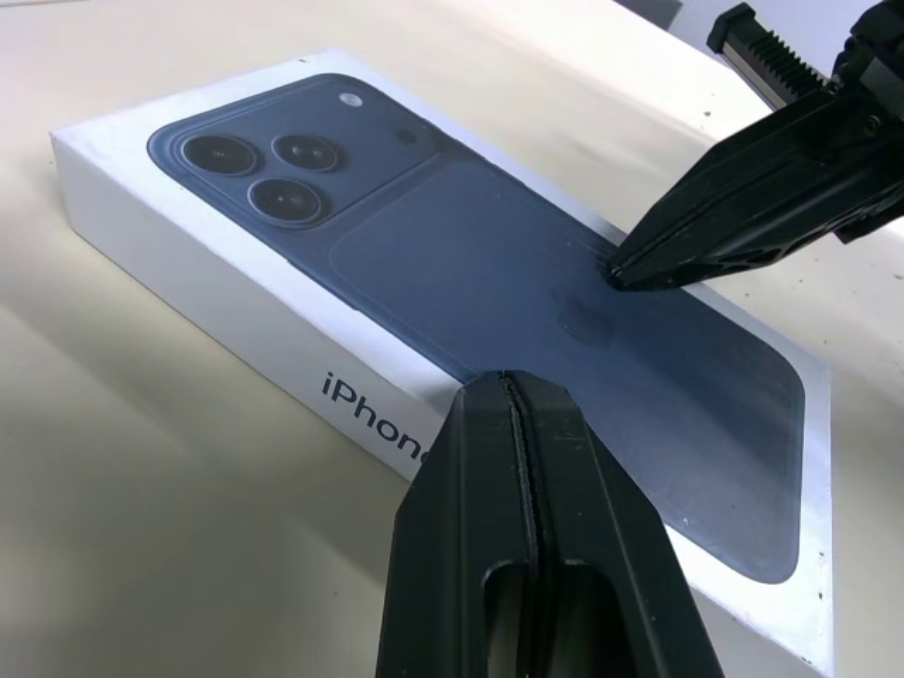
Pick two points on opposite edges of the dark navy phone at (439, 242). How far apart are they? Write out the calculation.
Physical span ≈ 16.8 cm
Opposite edges: (237, 103), (800, 491)
Apparent span = √((800 − 237)² + (491 − 103)²) = 684 px
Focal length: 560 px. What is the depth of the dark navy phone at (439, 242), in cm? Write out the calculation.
Distance = focal length × physical span ÷ apparent span = 560 × 16.8 ÷ 684 = 13.8 cm
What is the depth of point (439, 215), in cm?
14.3
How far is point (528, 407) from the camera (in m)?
0.078
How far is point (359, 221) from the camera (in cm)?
13.0
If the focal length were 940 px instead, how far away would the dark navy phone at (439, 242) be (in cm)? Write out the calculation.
Distance = focal length × physical span ÷ apparent span = 940 × 16.8 ÷ 684 = 23.1 cm
